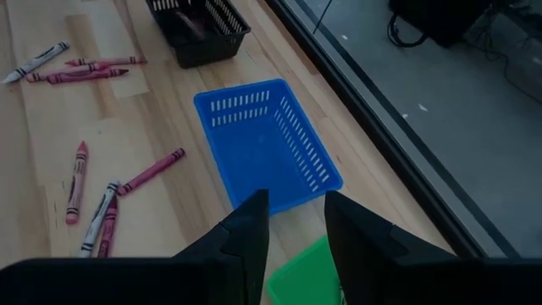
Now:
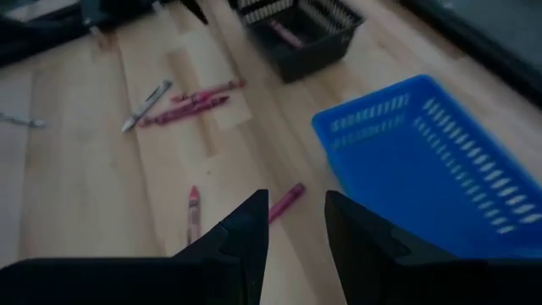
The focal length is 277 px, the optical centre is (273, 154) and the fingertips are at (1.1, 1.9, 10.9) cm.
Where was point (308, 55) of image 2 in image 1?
[203, 48]
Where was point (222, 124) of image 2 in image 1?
[118, 93]
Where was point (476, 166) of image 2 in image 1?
[306, 151]
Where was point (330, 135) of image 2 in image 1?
[208, 114]
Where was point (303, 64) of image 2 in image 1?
[198, 55]
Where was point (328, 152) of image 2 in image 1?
[205, 127]
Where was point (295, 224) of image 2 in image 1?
[173, 180]
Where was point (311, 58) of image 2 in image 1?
[205, 51]
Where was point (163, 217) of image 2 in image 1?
[47, 166]
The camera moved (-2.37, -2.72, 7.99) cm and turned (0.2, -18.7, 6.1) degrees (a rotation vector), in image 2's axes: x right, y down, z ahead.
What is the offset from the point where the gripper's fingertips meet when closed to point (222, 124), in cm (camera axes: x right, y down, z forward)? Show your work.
Match in image 1: (118, 93)
Lens distortion: small
Without the rotation = (118, 93) rotated by (-0.2, 18.7, -6.1) degrees = (217, 111)
Parallax in y = 111 - 124 = -13 px
Pixels from centre = 111 - 154 = -43 px
Depth = (focal length * move down - pixels from centre * move ahead) / parallax = (277 * (-2.72) - (-43) * 7.99) / (-13) = (-753.44 - (-343.57)) / (-13) = -409.87 / (-13) = 31.5 cm
Right of the camera = (x - centre x) * depth / focal length = (222 - 273) * 31.5 / 277 = -5.8 cm
Down from the camera = (y - centre y) * depth / focal length = (124 - 154) * 31.5 / 277 = -3.4 cm
Offset = (right, down, depth) - fingertips = (-5.8, -3.4, 31.5) - (1.1, 1.9, 10.9) = (-6.9, -5.3, 20.6) cm
Is that point where the fingertips would close? no
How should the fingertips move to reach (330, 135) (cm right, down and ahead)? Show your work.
Match in image 1: (208, 114)
Lens distortion: small
Without the rotation = (208, 114) rotated by (-0.2, 18.7, -6.1) degrees = (296, 118)
Parallax in x = 296 - 330 = -34 px
Pixels from centre = 296 - 273 = 23 px
Depth = (focal length * move right - pixels from centre * move ahead) / parallax = (277 * (-2.37) - 23 * 7.99) / (-34) = (-656.49 - 183.77) / (-34) = -840.26 / (-34) = 24.7 cm
Right of the camera = (x - centre x) * depth / focal length = (330 - 273) * 24.7 / 277 = 5.1 cm
Down from the camera = (y - centre y) * depth / focal length = (135 - 154) * 24.7 / 277 = -1.7 cm
Offset = (right, down, depth) - fingertips = (5.1, -1.7, 24.7) - (1.1, 1.9, 10.9) = (4.0, -3.6, 13.8) cm
Is that point where the fingertips would close? no
